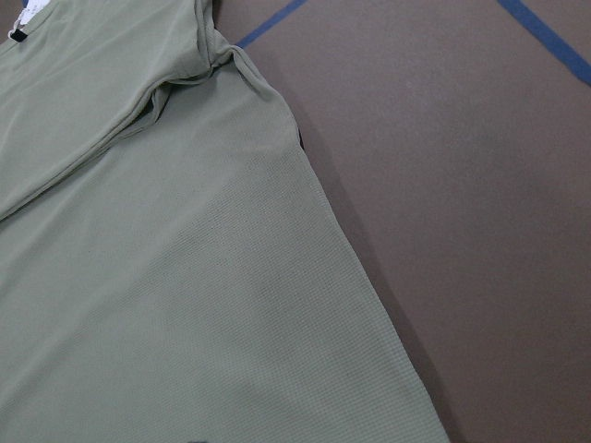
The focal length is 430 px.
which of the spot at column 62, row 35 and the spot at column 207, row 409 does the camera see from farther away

spot at column 62, row 35

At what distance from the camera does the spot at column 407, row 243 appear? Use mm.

252

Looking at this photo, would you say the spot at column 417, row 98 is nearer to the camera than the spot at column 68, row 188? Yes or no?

yes

